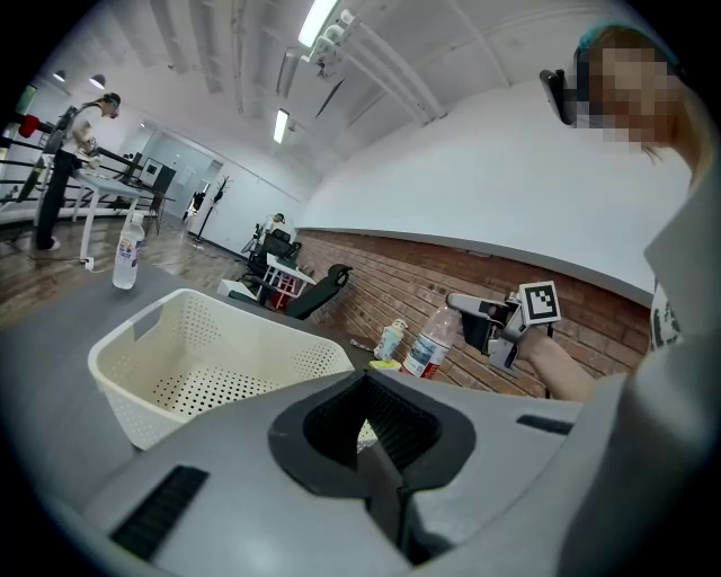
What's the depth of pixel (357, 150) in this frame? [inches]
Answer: That's 107.3 inches.
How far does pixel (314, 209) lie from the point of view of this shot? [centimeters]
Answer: That's 322.8 centimeters.
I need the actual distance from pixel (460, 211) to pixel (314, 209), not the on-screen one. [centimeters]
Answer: About 312.0 centimeters.
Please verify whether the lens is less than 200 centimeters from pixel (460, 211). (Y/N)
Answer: Y
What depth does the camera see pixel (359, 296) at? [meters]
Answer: 1.297 meters or so.
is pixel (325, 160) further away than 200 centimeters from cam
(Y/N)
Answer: Y
